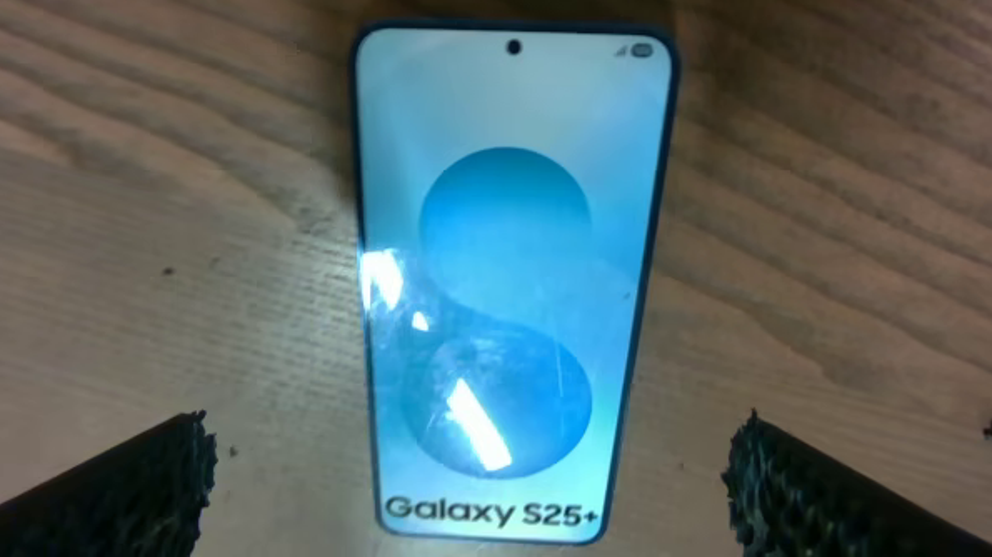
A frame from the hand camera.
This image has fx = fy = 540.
> How far must the arm move sideways so the gripper is aligned with the phone @ (516, 114)? Use a full sentence.
The horizontal offset in the image from the tool tip to the phone @ (516, 114) is 0.010m right.
> If the hand keeps moving straight where it points, how far until the fingertips are level with the phone @ (516, 114)? Use a full sentence.
The axial distance from the jaws to the phone @ (516, 114) is 0.057m.
